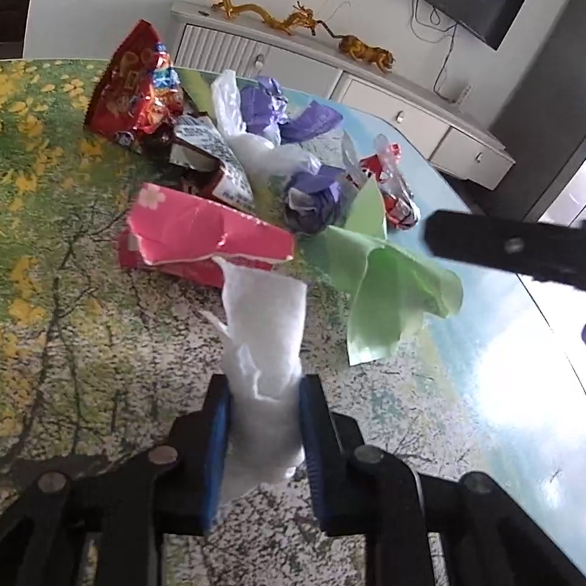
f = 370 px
**The pink packet near (176, 232) — depth (cm)? Number only.**
14.4

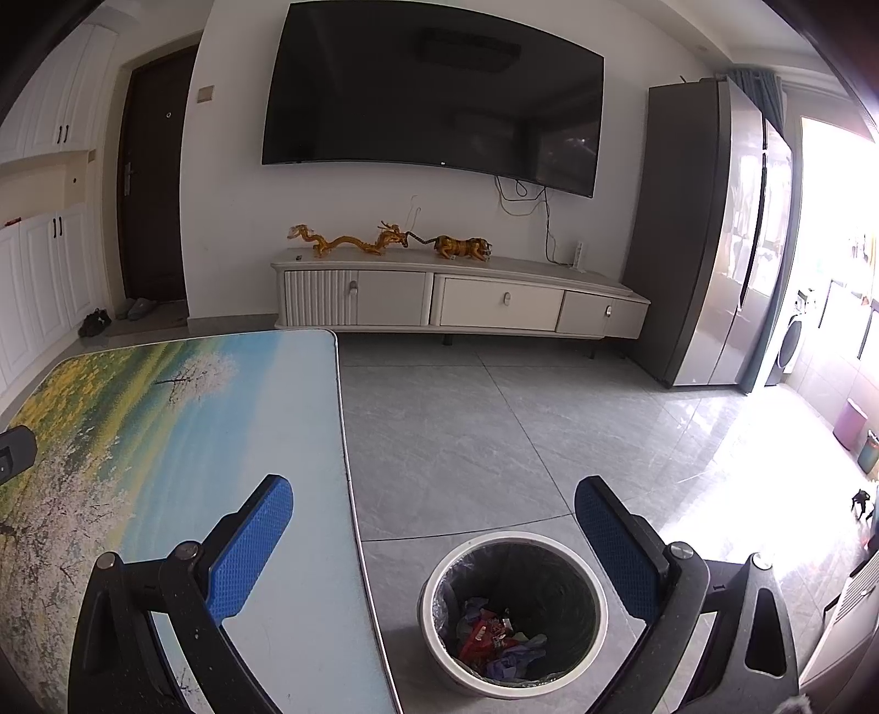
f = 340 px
**The trash bin near (532, 578) — depth (cm)? Number only.**
45.1

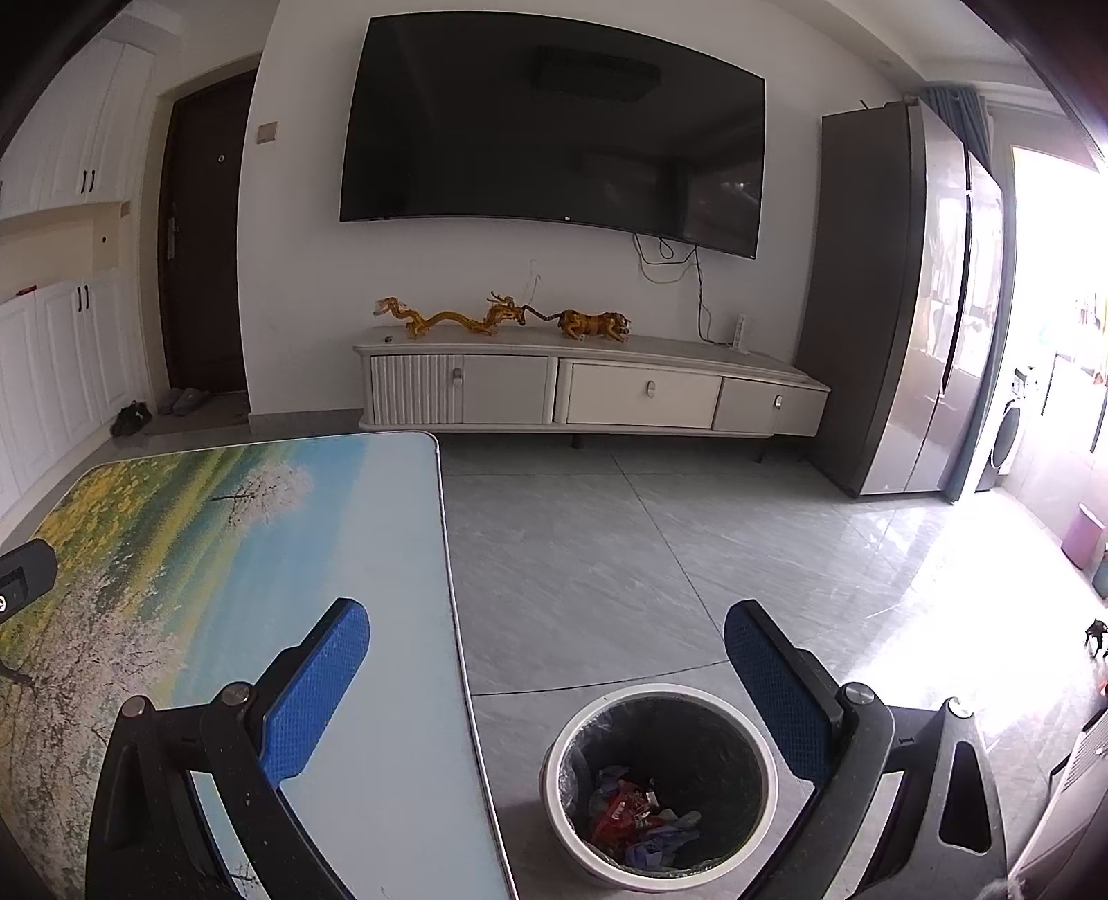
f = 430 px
**The trash bin near (701, 754) — depth (cm)? Number only.**
42.7

